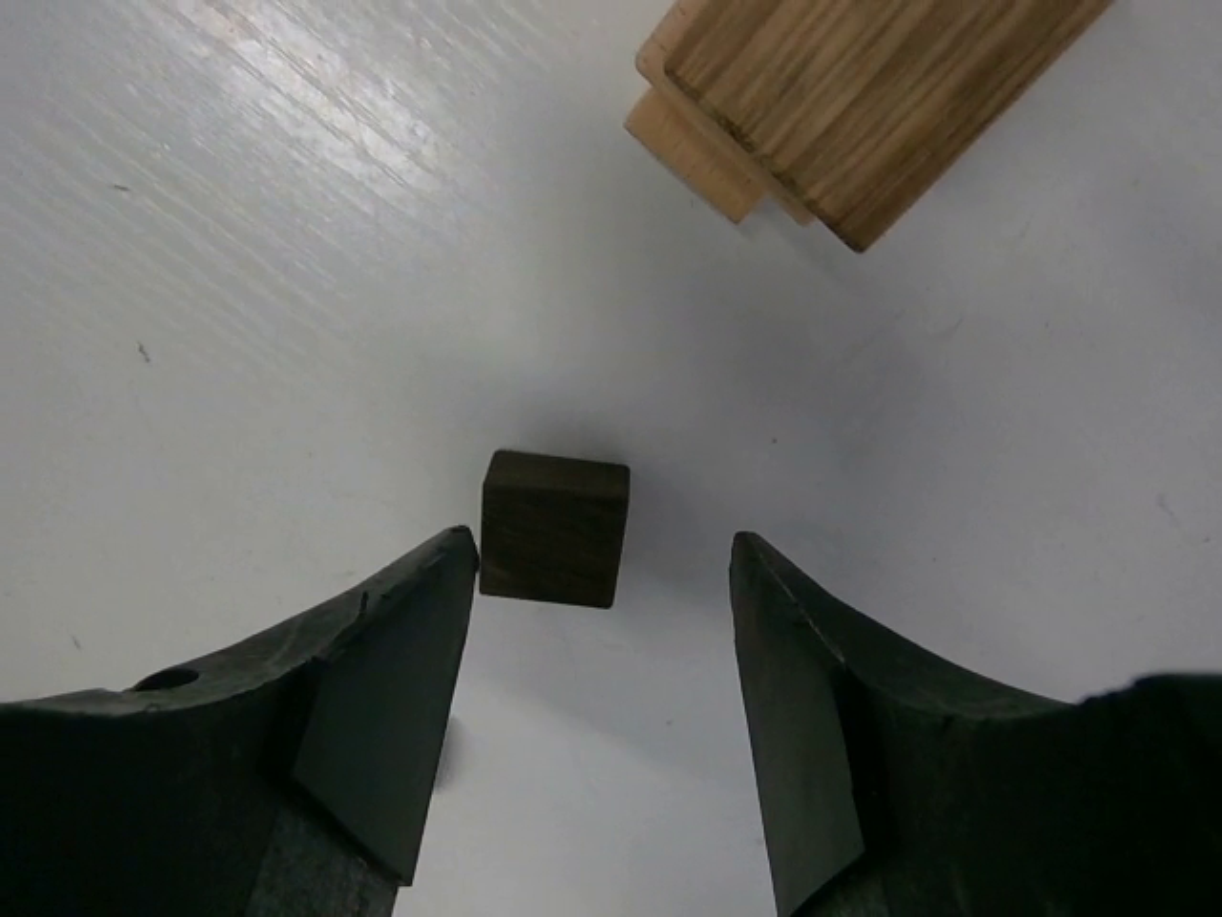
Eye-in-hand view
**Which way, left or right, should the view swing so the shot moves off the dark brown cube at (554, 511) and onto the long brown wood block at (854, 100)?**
right

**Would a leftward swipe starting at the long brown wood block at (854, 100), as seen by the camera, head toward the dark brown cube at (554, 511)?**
yes

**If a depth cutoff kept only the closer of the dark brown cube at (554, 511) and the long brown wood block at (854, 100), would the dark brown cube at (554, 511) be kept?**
no

